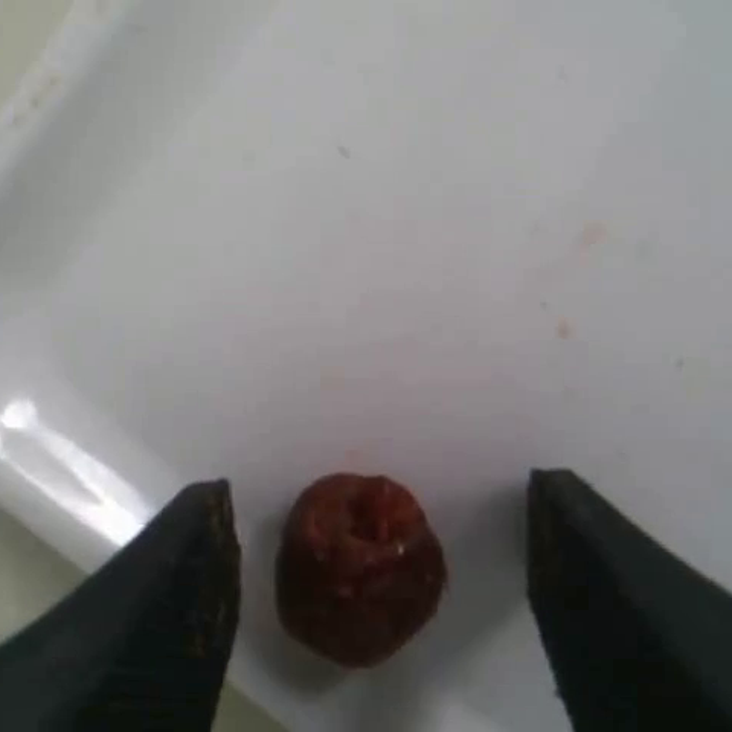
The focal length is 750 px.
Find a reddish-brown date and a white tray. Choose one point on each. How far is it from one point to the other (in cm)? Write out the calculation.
Reddish-brown date: pixel (360, 580), depth ≈ 10.9 cm
White tray: pixel (446, 244), depth ≈ 12.2 cm
Difference in the image plane ≈ 5.2 cm
Depth difference = 12.2 - 10.9 = 1.3 cm
Total distance = sqrt(difference in the image plane^2 + depth difference^2) = sqrt(5.2^2 + 1.3^2) = 5.4 cm
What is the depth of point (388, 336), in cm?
12.5
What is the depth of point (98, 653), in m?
0.072
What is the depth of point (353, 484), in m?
0.114
